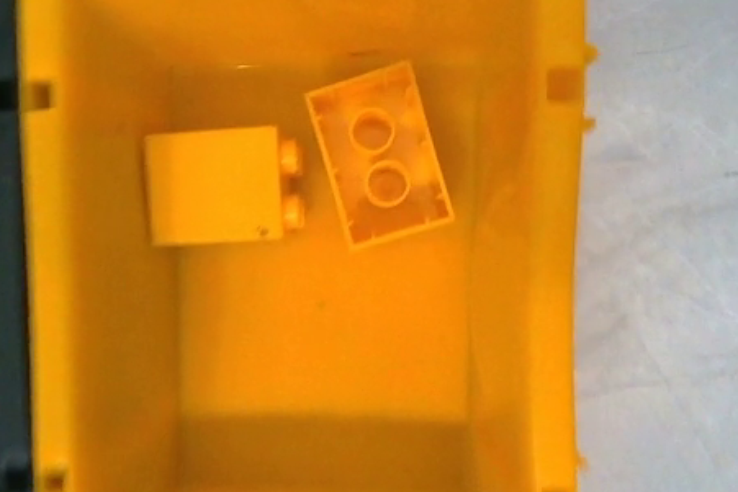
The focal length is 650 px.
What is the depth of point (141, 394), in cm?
18.9
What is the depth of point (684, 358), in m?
0.206
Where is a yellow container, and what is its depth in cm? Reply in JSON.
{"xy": [113, 308], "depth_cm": 16.8}
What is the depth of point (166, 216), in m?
0.184
